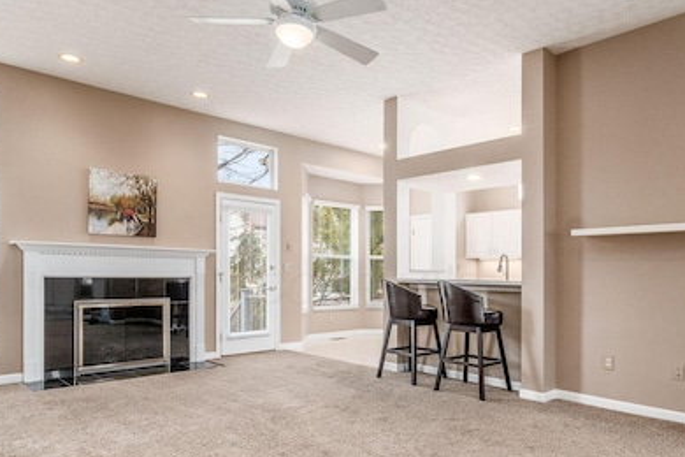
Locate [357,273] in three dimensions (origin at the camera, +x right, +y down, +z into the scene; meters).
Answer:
(0.28, 0.84, 9.02)

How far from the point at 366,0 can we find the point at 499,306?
116 inches

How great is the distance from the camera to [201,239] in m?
6.42

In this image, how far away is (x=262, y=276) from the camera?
7000 millimetres

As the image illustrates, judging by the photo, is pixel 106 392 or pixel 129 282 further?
pixel 129 282

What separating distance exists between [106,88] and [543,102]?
4.53 m

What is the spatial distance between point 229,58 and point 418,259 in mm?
4487

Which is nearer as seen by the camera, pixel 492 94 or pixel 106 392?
pixel 106 392

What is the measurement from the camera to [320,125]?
22.8 feet

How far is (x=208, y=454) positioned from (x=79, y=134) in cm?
405

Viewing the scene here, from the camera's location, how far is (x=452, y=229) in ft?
23.1

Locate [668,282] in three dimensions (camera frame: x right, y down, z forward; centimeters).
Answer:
(246, 41, 365)

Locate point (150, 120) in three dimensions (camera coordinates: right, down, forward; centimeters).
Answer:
(-222, -122, 615)

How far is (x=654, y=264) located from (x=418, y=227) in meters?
4.69

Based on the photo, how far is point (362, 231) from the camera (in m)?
9.13

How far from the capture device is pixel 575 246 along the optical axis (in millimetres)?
4239

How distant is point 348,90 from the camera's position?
5.56 meters

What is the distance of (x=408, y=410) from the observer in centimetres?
380

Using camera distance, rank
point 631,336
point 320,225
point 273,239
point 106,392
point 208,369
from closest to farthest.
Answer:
point 631,336 → point 106,392 → point 208,369 → point 273,239 → point 320,225

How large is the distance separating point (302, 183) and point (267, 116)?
1262 mm

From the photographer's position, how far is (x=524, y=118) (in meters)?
4.49

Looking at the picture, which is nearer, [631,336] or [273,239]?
[631,336]

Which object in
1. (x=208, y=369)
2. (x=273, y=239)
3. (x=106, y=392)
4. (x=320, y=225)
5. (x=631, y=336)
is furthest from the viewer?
(x=320, y=225)
